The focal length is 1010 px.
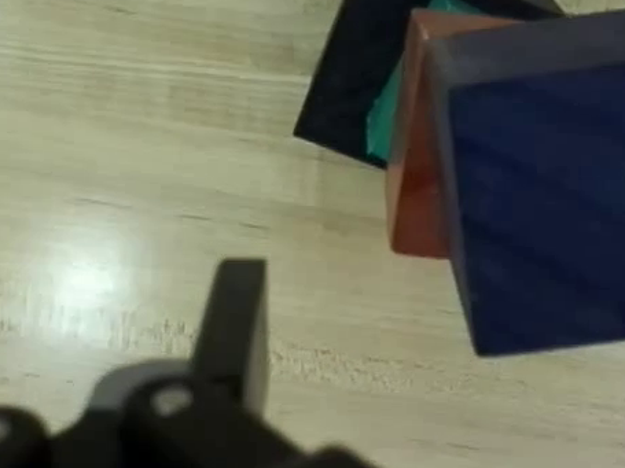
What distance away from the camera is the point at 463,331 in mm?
415

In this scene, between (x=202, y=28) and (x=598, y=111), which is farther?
(x=202, y=28)

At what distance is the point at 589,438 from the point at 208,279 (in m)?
0.175

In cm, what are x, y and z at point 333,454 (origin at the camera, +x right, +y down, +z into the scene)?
(0.2, 2.1, 9.9)

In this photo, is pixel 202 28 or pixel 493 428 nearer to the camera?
pixel 202 28

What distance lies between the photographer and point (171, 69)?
1.268 ft

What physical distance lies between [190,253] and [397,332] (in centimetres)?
9.1

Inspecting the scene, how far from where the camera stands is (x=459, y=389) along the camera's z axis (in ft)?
1.393

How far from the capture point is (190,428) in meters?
0.110

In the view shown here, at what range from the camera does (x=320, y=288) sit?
41.4 centimetres

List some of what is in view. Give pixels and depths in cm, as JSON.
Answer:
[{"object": "dark blue cube", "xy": [605, 201], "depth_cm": 16.8}]

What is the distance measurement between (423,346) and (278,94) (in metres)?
0.122

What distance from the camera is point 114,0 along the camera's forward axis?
379 mm

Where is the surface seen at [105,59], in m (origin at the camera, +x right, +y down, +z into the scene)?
(-0.079, -0.067, 0.388)

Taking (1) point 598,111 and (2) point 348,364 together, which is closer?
(1) point 598,111

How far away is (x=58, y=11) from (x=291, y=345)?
163 mm

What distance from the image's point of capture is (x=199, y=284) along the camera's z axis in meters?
0.420

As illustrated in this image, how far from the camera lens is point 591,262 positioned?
0.173 meters
